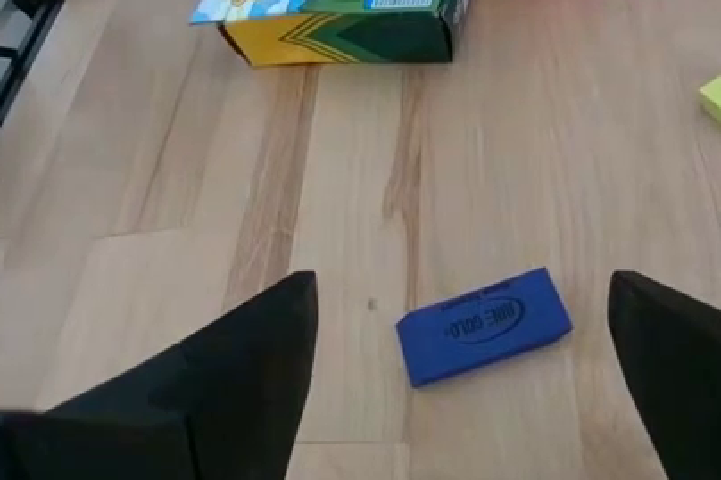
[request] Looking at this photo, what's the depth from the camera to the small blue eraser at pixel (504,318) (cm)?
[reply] ~16.7 cm
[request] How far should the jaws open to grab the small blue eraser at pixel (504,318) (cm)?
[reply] ~2.1 cm
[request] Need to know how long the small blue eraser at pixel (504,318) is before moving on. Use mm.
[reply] ~48 mm
